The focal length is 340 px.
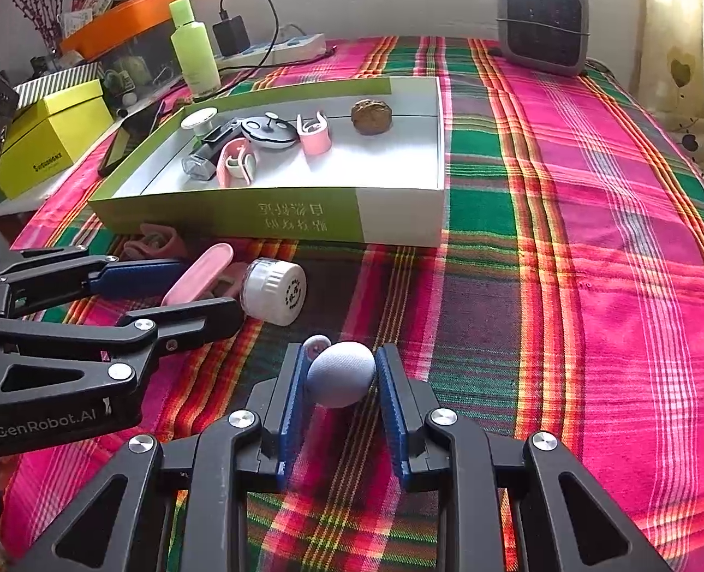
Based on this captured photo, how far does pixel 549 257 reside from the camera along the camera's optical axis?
147 millimetres

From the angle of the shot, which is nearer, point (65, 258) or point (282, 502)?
point (282, 502)

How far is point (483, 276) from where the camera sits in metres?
0.147

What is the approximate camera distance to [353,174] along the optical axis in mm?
203

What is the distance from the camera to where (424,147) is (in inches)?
8.34

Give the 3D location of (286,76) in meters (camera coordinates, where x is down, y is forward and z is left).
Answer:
(-0.260, 0.354, 0.079)

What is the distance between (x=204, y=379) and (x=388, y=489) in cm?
9.0

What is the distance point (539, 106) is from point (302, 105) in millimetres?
216

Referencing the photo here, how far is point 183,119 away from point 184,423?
11.09 inches

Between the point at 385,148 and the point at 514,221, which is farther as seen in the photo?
the point at 385,148

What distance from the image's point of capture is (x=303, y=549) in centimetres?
8.9

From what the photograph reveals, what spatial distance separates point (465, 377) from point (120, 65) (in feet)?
2.484

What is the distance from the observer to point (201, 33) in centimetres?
32.0

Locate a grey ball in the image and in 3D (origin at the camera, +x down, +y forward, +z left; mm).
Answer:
(341,374), at (29, 109, 3)

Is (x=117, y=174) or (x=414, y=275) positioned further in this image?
(x=117, y=174)

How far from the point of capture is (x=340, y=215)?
15.3cm

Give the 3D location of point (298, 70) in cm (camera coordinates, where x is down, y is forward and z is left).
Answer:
(-28.1, 36.9, 6.7)

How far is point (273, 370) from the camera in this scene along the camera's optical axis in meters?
0.135
